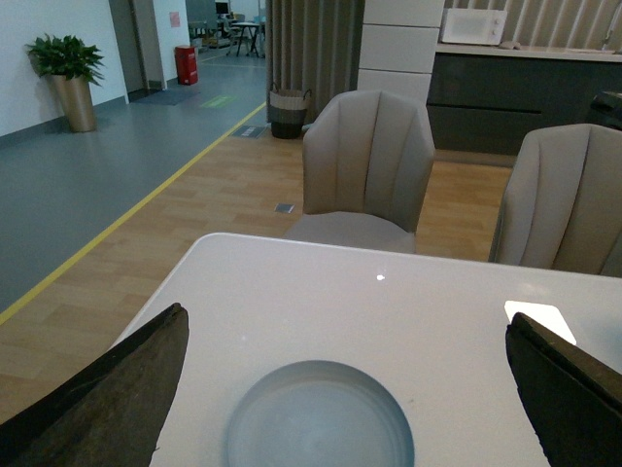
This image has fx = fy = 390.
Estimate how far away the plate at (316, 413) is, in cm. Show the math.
Physical size ≈ 19.4 cm
Edge pixels: (234, 413), (402, 413)
Size in the image = 402 − 234 = 168 px
Distance from the camera = focal length × physical size / size in the image = 390 × 19.4 / 168 = 45.0 cm
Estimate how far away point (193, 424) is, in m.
0.45
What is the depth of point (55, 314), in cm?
161.0
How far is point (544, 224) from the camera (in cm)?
104.6
